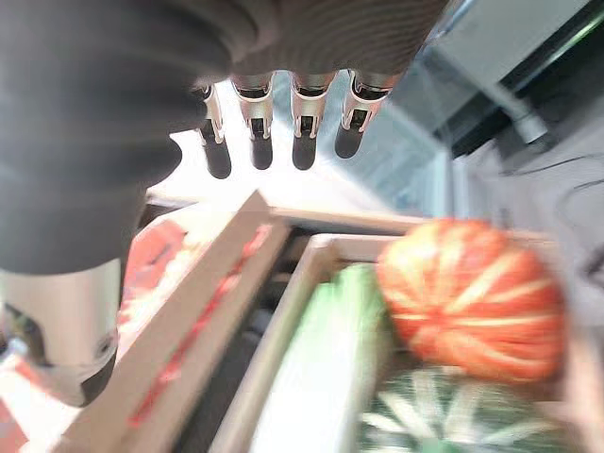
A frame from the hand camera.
<question>distance from camera to the spot at (x=25, y=239)?
Options: 4.0 centimetres | 2.4 centimetres | 11.1 centimetres | 6.7 centimetres</question>
<answer>6.7 centimetres</answer>
<question>depth check: the spot at (x=351, y=44) vs the spot at (x=176, y=49), which is farther
Options: the spot at (x=351, y=44) | the spot at (x=176, y=49)</question>
<answer>the spot at (x=351, y=44)</answer>
<question>From where this photo was taken, how far away is the spot at (x=116, y=290)?
Options: 3.4 centimetres | 15.3 centimetres | 5.6 centimetres | 9.2 centimetres</question>
<answer>9.2 centimetres</answer>
<question>What's the distance to the spot at (x=248, y=42) from the camera position?
Options: 7.6 centimetres | 27.5 centimetres | 14.4 centimetres</question>
<answer>7.6 centimetres</answer>
<question>Depth estimate for the spot at (x=99, y=238), please.
Options: 0.8 centimetres | 7.5 centimetres | 1.8 centimetres | 3.6 centimetres</question>
<answer>7.5 centimetres</answer>
<question>The spot at (x=419, y=40): less than 13 centimetres from camera?
Options: Yes | No</question>
<answer>Yes</answer>
